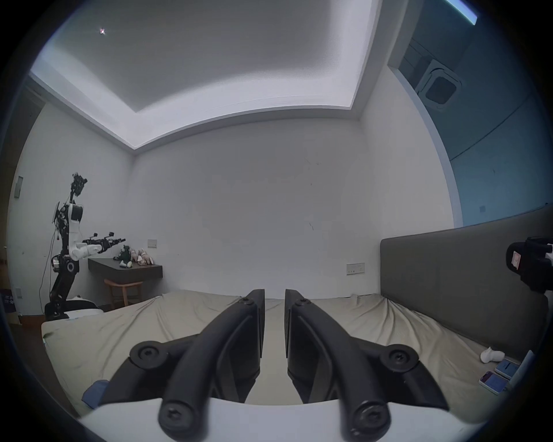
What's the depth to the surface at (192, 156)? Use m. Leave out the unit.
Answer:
1.69
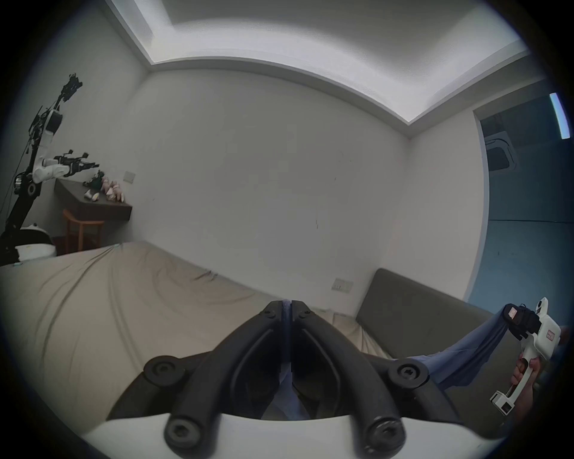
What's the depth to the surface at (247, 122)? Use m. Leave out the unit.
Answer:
1.20
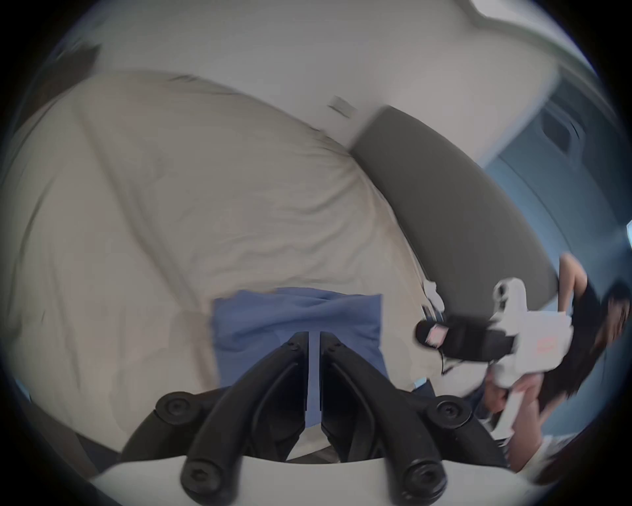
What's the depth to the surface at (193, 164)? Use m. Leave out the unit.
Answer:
0.30
